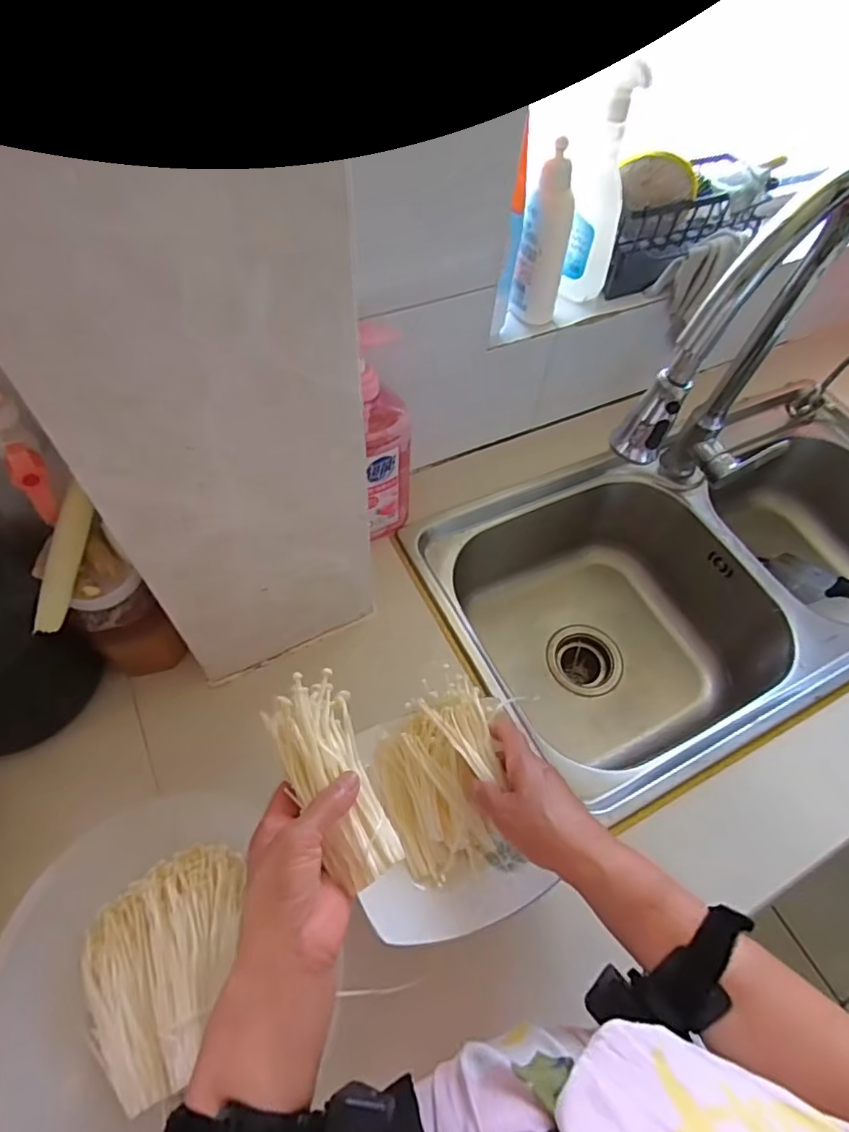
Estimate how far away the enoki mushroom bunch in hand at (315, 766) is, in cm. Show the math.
Edge pixels: (294, 674), (374, 881)
True size ≈ 15.9 cm
Size in pixels = √((374 − 294)² + (881 − 674)²) = 222 px
Focal length ≈ 580 px
Depth = focal length × true size / size in pixels = 580 × 15.9 / 222 = 41.5 cm
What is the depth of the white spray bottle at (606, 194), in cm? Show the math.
Edge pixels: (628, 59), (571, 302)
True size ≈ 28.1 cm
Size in pixels = √((628 − 571)² + (302 − 59)²) = 250 px
Depth = focal length × true size / size in pixels = 580 × 28.1 / 250 = 65.2 cm
